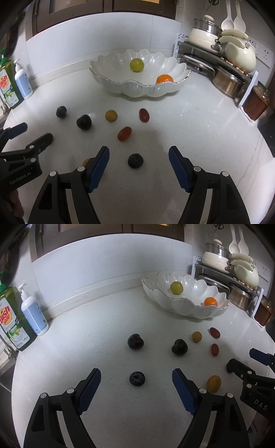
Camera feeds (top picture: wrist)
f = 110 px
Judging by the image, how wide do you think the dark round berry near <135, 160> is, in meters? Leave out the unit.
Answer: 0.021
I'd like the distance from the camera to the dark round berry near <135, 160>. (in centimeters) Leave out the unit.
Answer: 13.9
